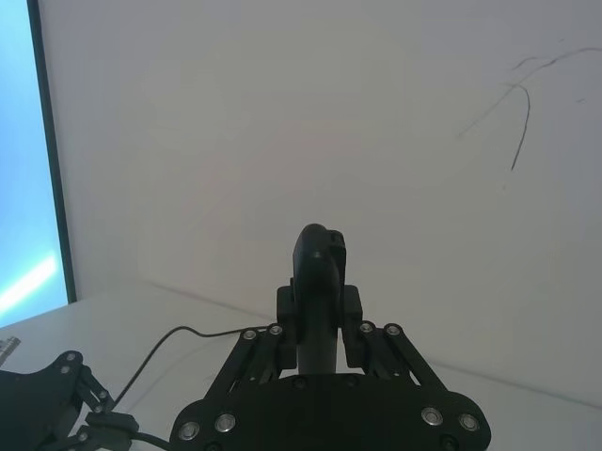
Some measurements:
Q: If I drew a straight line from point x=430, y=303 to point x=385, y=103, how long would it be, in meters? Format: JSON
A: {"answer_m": 0.31}
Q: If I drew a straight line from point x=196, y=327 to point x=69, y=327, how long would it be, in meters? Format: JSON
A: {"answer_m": 0.23}
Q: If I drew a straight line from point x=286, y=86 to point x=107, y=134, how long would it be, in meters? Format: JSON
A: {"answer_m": 0.44}
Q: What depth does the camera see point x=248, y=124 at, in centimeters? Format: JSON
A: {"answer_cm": 63}
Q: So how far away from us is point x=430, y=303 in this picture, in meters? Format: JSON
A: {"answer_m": 0.58}
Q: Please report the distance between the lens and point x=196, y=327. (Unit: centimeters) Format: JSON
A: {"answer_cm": 68}
